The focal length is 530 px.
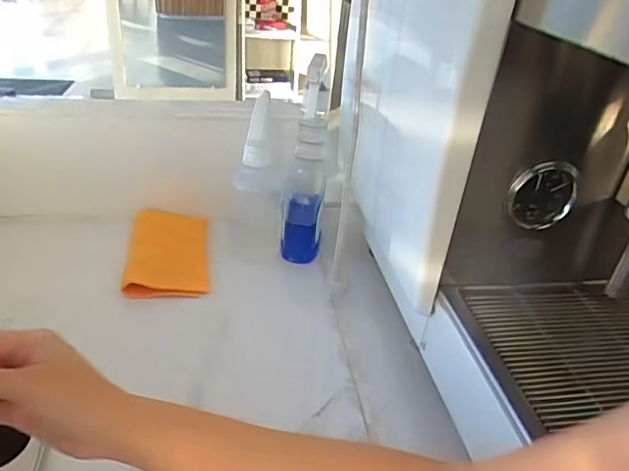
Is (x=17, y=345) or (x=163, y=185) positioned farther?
(x=163, y=185)

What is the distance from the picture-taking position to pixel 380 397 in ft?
1.703

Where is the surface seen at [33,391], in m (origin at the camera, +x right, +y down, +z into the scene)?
(-0.167, 0.093, 0.312)

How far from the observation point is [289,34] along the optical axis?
8.789ft

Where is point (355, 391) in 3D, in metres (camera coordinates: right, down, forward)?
(0.039, 0.151, 0.518)

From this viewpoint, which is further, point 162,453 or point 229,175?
point 229,175

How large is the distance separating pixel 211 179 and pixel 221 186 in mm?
18

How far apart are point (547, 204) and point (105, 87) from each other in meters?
2.626

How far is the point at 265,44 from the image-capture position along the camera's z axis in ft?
8.641

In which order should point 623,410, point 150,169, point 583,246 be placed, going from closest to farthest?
point 623,410
point 583,246
point 150,169

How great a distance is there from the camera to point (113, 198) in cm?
74.0

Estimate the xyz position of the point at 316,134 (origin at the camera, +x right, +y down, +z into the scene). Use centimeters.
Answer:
(0.3, -11.5, 60.7)

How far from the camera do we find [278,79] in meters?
2.865

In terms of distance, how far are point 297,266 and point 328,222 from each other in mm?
115

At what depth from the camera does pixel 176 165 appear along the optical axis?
712 millimetres

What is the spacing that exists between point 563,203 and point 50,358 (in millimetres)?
400

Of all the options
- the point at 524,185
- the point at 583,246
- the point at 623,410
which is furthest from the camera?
the point at 583,246

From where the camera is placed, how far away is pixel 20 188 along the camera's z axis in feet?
2.257

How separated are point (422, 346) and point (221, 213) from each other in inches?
15.33

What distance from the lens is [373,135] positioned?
1.926ft

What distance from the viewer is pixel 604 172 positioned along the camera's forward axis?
438mm

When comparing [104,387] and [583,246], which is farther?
[583,246]

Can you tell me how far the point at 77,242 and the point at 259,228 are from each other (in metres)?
0.239
